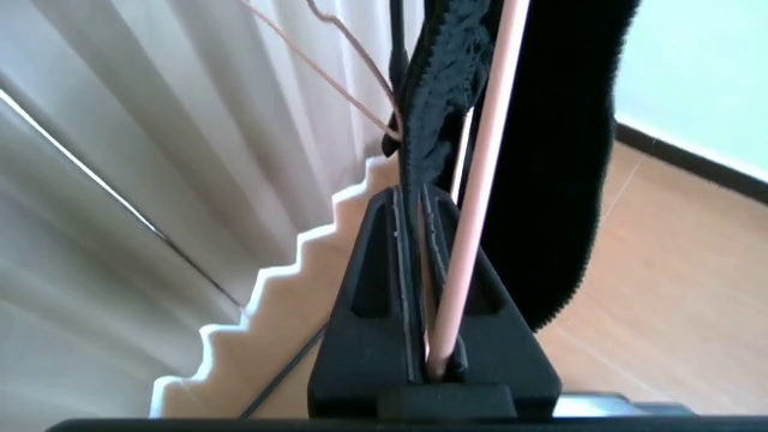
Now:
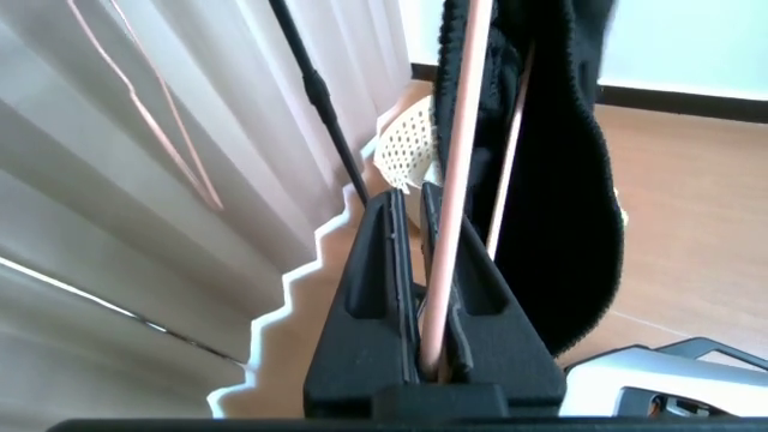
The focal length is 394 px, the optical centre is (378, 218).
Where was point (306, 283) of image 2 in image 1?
[318, 246]
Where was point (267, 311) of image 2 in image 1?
[276, 264]
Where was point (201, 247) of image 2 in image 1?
[231, 185]
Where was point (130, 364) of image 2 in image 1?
[140, 276]
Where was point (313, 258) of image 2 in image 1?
[330, 221]
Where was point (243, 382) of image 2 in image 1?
[236, 323]
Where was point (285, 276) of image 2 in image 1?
[300, 235]
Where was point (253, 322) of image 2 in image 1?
[261, 270]
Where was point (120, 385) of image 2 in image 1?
[127, 294]
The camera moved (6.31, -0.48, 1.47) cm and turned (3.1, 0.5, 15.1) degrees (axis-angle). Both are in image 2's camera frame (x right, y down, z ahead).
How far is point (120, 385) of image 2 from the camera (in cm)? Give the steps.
Match in image 1: (127, 294)
Lens distortion: small
Without the rotation = (127, 294) rotated by (-3.1, -0.5, -15.1) degrees = (150, 382)
Parallax in x = 150 - 120 = 30 px
Pixels from centre = 150 - 378 = -228 px
Depth = (focal length * move right - pixels from centre * move ahead) / parallax = (394 * 6.31 - (-228) * 1.47) / 30 = (2486.14 - (-335.16)) / 30 = 2821.3 / 30 = 94.0 cm
